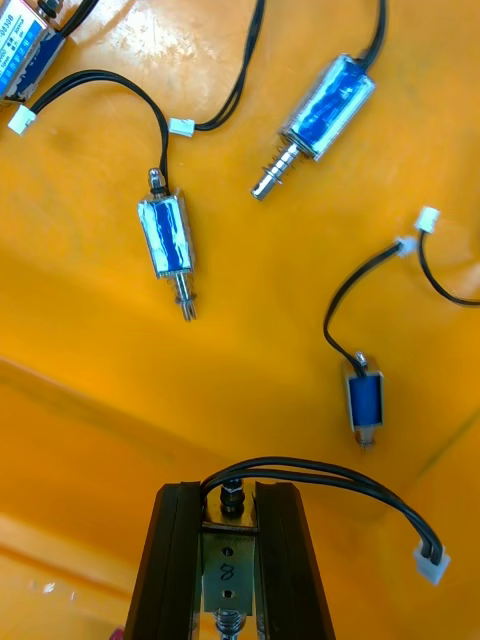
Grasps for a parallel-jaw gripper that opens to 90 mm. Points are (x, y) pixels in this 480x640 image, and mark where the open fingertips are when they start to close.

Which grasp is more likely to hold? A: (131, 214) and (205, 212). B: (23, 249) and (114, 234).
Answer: A

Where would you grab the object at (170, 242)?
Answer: [[127, 256], [221, 242]]

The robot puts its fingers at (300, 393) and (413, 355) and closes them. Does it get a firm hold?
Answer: Yes

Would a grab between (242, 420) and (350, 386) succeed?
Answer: No

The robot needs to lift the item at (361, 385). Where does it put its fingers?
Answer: [[318, 401], [401, 381]]

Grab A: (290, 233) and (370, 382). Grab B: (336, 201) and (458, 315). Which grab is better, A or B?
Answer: B

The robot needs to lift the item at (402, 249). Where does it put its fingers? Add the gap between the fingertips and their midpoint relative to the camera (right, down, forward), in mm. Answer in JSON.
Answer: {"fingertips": [[350, 219], [375, 288]], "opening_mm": 31, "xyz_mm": [52, -22, 155]}

